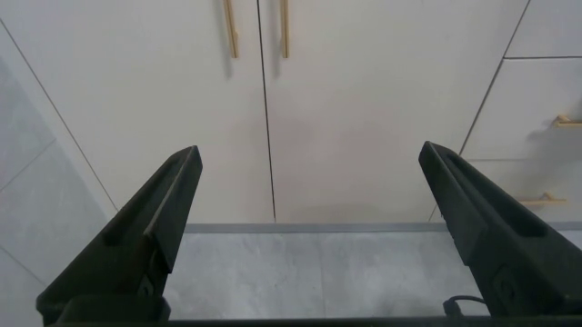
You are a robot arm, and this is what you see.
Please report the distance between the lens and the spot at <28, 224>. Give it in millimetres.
Maybe 504 millimetres.

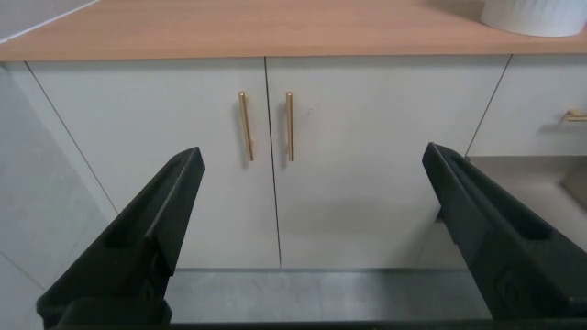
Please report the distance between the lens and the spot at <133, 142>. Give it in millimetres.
Maybe 550 millimetres.

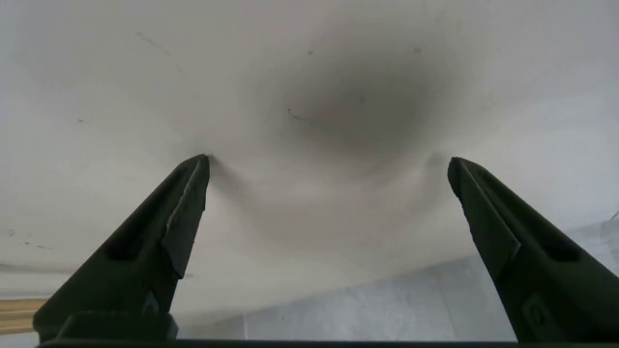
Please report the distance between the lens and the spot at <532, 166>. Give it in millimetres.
Maybe 186 millimetres.

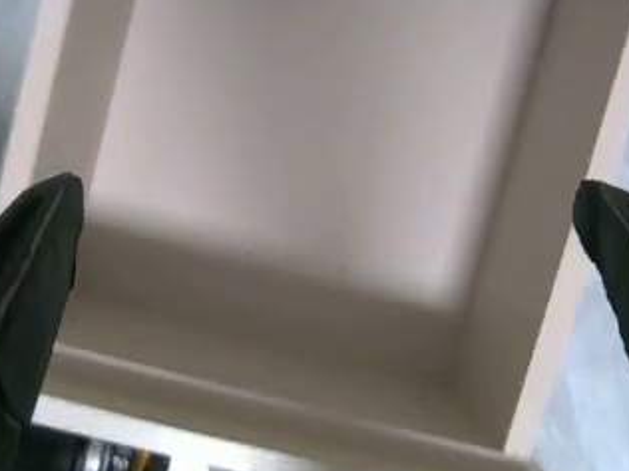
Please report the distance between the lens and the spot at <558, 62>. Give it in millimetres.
Maybe 447 millimetres.

